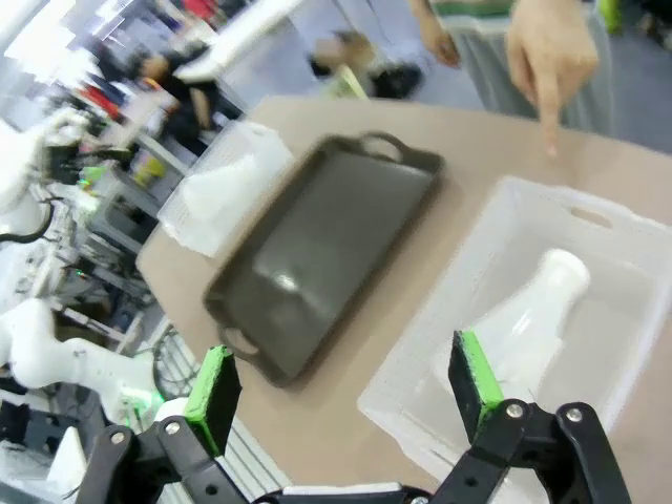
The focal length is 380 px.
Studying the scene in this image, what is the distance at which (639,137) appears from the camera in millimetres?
1172

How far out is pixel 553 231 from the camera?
390 mm

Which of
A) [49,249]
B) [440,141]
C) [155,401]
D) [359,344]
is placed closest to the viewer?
[359,344]

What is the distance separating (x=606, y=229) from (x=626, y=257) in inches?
1.68

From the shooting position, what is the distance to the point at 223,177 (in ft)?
2.497

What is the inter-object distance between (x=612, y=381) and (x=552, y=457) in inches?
11.83

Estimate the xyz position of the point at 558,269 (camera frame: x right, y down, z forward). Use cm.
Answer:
(21.5, 0.7, 32.9)

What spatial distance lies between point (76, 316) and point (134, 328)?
0.456 m

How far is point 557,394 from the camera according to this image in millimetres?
320

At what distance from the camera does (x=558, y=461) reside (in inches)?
3.24

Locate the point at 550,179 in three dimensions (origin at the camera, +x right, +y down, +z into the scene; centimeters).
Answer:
(27.4, -10.6, 42.9)

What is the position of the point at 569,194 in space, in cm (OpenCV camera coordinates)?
(23.4, -6.8, 33.1)

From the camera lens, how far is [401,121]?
641 millimetres

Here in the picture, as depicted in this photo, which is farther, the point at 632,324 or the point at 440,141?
the point at 440,141

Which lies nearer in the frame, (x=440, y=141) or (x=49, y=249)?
(x=440, y=141)

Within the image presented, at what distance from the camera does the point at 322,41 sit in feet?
7.442

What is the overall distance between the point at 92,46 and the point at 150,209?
420.0cm

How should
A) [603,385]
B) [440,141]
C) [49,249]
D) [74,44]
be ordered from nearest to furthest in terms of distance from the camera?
[603,385] → [440,141] → [49,249] → [74,44]

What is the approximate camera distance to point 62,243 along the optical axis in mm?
2254

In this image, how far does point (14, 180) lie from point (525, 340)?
85.2cm

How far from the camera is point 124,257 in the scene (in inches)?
98.78

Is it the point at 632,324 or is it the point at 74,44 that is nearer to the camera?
the point at 632,324

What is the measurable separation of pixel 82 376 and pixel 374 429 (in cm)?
71.6
